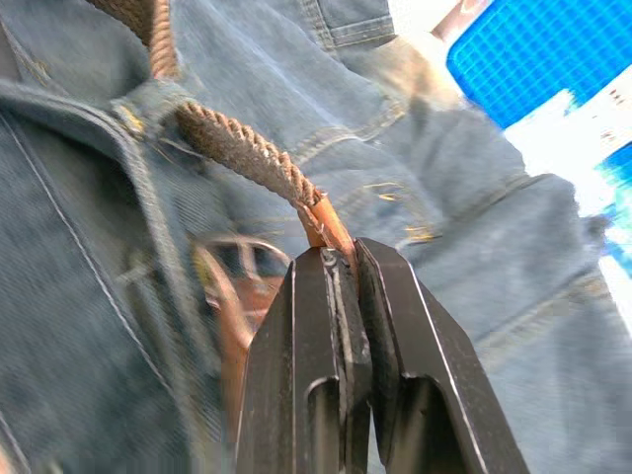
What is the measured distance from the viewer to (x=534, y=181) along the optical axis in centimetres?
23.5

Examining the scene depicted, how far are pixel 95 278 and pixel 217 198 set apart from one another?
46 mm

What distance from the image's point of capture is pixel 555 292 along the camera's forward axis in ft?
0.69

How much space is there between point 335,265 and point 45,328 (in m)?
0.09

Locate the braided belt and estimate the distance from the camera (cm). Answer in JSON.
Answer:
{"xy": [237, 148], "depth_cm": 11.2}

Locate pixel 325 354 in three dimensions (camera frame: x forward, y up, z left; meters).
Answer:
(0.060, -0.019, -0.002)

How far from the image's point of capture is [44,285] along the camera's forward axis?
11.2 centimetres

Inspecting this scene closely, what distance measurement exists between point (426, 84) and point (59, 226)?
25.9 centimetres

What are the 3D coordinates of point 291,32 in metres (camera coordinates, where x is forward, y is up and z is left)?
(0.264, 0.137, 0.015)

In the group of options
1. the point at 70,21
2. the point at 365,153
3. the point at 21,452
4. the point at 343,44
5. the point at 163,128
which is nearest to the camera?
the point at 21,452

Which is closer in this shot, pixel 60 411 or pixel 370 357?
pixel 370 357

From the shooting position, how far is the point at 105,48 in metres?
0.17

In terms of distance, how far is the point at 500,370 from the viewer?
18.4cm

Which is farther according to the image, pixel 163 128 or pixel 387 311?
pixel 163 128

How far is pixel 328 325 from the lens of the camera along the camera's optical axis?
6.4 cm

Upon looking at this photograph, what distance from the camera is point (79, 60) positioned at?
159mm

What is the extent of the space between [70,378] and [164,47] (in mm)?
110

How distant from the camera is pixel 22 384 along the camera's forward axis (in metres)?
0.10
